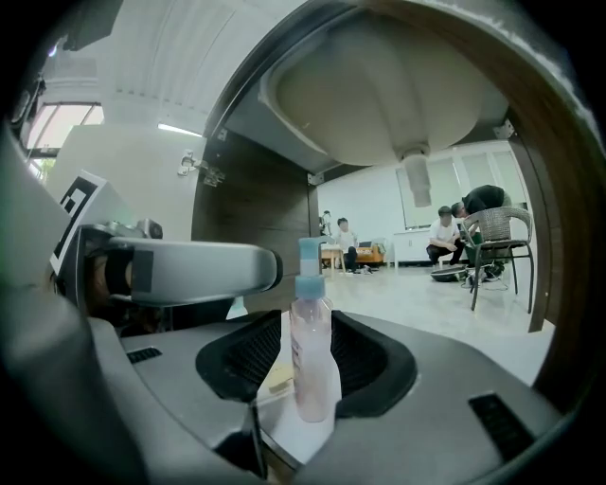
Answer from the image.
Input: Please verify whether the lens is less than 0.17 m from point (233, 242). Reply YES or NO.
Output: NO
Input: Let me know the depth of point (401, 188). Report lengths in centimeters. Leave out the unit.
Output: 311.1
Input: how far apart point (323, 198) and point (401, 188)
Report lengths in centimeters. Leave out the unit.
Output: 237.5
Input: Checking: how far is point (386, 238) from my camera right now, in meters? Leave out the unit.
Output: 3.341
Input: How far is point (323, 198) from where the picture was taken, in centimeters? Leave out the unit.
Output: 459.0
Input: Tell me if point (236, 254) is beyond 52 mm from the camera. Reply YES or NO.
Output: YES
